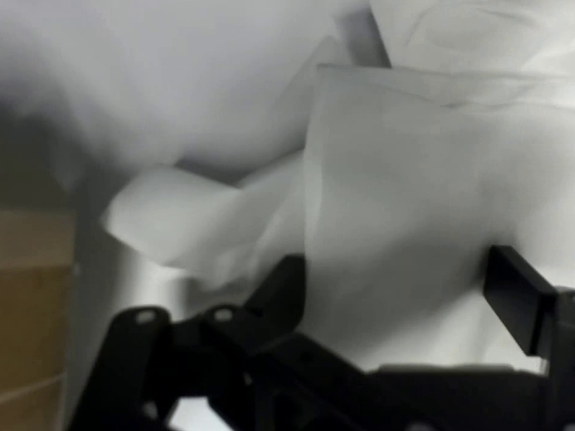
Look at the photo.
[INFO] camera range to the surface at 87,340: 15.6 cm
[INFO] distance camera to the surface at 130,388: 8.7 cm
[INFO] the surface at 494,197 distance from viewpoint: 15.9 cm
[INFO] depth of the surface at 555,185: 16.3 cm
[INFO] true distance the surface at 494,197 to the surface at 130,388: 13.3 cm
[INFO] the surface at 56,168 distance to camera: 15.4 cm
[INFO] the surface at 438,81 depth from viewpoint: 15.6 cm
